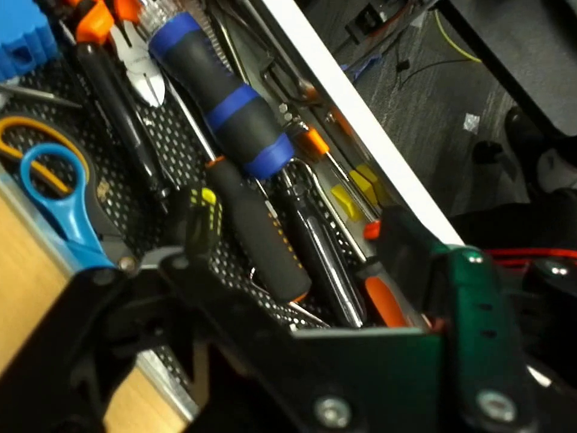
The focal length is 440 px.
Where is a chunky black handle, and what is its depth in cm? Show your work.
Pixel: (225, 97)
Endpoints: (160, 26), (280, 169)
Size in pixels = √((280 − 160)² + (169 − 26)²) = 187 px
Physical size ≈ 14.2 cm
Depth = focal length × physical size ÷ size in pixels = 440 × 14.2 ÷ 187 = 33.4 cm
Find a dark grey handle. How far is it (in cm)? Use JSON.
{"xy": [264, 237], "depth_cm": 36.4}
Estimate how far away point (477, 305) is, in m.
0.092
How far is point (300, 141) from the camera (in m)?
0.365
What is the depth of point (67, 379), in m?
0.080
